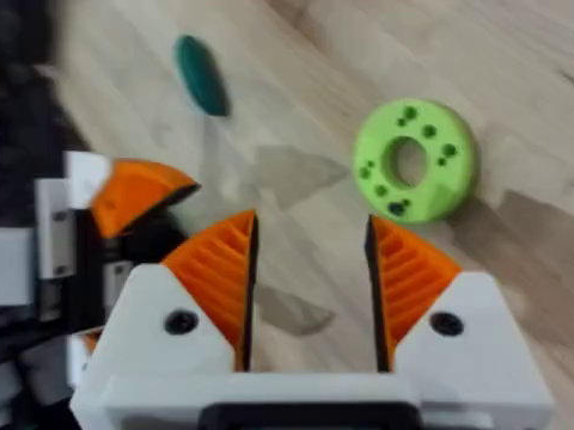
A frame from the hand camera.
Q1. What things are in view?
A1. Green ring, dark green object, orange-and-white grippers, wooden surface

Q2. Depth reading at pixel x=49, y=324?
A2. 34 cm

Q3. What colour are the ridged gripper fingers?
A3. Orange

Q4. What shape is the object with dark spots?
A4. A ring with a central hole

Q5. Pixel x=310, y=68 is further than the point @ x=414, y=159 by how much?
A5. 5 cm

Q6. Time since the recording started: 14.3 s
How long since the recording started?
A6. The recording started 14.3 s ago.

